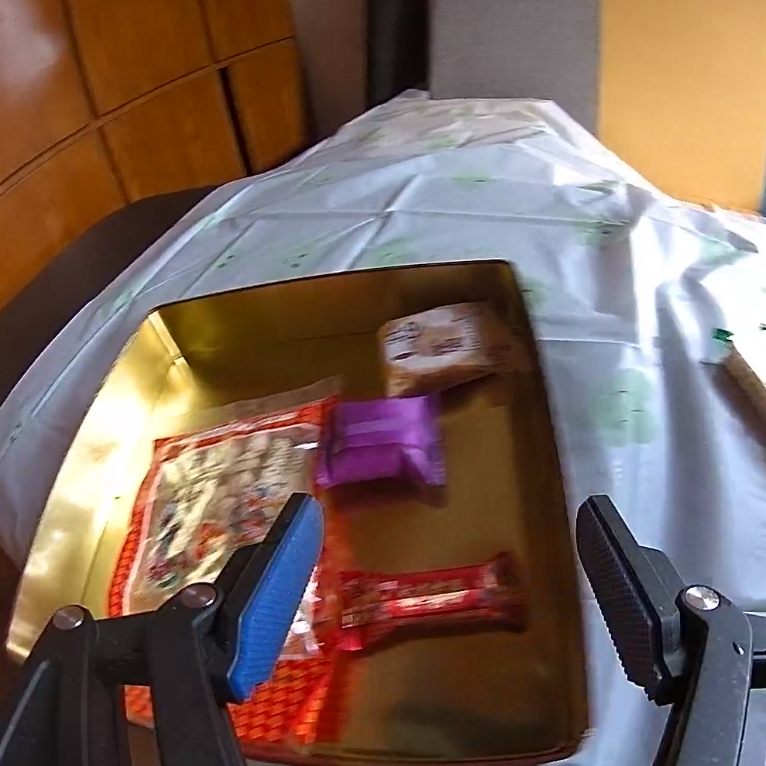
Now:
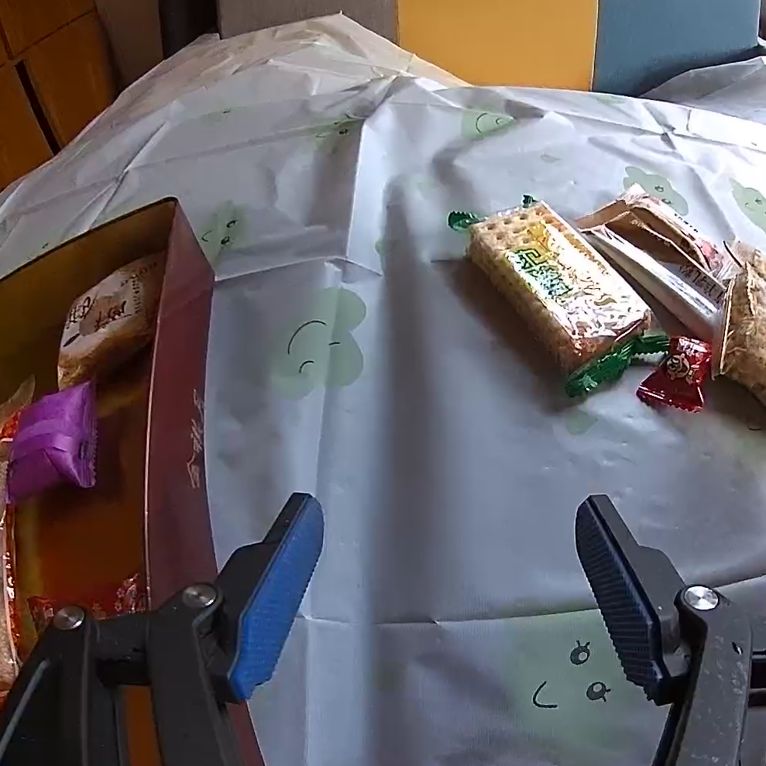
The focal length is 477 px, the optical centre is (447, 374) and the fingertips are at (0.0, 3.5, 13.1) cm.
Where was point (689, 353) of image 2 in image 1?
out of view
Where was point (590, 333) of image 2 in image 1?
out of view
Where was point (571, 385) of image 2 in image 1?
out of view
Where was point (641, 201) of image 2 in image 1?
out of view
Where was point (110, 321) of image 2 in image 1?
[451, 351]
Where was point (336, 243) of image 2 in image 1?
[630, 333]
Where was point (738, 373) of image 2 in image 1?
out of view
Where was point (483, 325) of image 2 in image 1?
[735, 416]
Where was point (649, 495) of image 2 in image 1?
out of view
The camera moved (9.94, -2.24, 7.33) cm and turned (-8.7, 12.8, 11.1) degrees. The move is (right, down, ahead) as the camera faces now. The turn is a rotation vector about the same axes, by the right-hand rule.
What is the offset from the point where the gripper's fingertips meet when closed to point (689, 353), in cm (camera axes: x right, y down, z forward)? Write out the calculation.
Same point in image 1: out of view, so can't triangulate
Estimated depth ≈ 18.6 cm
Right of the camera ≈ 10.4 cm
Down from the camera ≈ -0.9 cm
From the fingertips = (right, down, depth) - fingertips = (10.4, -0.9, 18.6) - (0.0, 3.5, 13.1) = (10.4, -4.4, 5.5) cm
Would the fingertips close on that exact spot? no
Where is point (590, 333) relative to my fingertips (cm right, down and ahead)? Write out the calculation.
Same point in image 1: out of view, so can't triangulate
Estimated depth ≈ 18.8 cm
Right of the camera ≈ 5.8 cm
Down from the camera ≈ -1.7 cm
From the fingertips = (right, down, depth) - fingertips = (5.8, -1.7, 18.8) - (0.0, 3.5, 13.1) = (5.8, -5.2, 5.7) cm
Would the fingertips close on that exact spot? no
